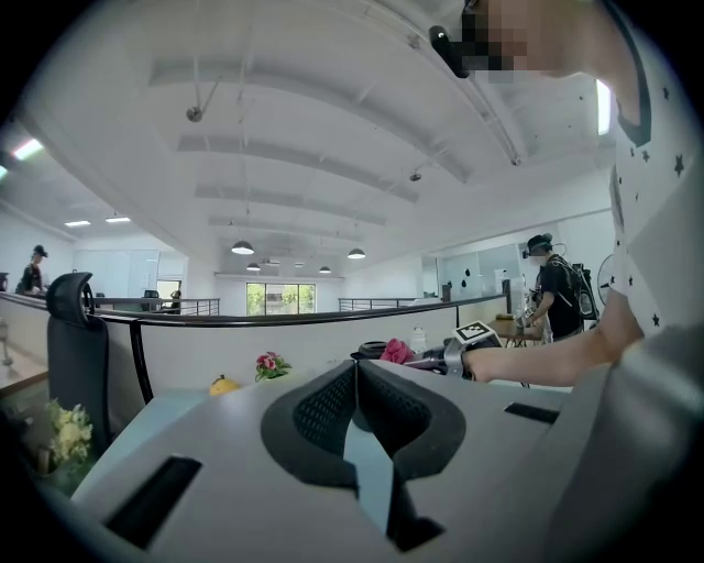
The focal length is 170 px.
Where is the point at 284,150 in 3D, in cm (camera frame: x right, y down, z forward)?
(-126.7, -239.3, 248.5)

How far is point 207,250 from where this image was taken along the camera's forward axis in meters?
4.369

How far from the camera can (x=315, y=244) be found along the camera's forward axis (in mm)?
6155

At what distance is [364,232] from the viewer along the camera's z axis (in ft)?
19.263

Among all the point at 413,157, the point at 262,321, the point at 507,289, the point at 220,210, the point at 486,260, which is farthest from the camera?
the point at 486,260

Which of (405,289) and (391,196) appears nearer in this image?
(391,196)

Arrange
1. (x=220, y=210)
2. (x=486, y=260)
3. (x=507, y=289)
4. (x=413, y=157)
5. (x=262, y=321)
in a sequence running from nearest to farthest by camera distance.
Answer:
(x=262, y=321) → (x=507, y=289) → (x=413, y=157) → (x=220, y=210) → (x=486, y=260)

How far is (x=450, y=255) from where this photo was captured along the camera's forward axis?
16.467ft

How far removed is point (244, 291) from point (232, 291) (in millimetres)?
455

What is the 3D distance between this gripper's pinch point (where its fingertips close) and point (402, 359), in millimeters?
274

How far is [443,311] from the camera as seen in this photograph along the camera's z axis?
1069 millimetres

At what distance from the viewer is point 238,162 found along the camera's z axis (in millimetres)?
2418

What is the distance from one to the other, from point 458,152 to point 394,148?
1.208 m

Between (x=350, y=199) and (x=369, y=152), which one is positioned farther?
(x=350, y=199)

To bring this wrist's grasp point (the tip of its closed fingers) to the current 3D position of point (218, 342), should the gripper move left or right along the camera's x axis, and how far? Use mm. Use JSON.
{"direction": "left", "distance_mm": 463}

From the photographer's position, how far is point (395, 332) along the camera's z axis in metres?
0.829

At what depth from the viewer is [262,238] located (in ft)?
17.603

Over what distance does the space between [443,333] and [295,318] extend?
0.978 m

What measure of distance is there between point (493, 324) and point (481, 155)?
310.2 cm

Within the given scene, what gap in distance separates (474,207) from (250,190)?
5105 mm

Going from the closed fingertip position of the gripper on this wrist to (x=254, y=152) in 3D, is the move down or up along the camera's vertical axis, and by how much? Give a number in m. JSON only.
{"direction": "up", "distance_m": 2.310}

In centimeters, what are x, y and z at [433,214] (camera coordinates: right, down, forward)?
(203.2, -162.2, 378.6)

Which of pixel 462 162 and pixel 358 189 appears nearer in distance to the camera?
pixel 462 162

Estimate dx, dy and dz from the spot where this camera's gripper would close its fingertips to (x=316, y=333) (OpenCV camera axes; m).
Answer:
(-0.153, 0.161, 0.518)

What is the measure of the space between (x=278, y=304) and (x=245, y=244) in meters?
2.780

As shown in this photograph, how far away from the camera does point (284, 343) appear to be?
0.564 m

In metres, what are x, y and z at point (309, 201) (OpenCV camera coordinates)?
(-1.161, -2.084, 4.143)
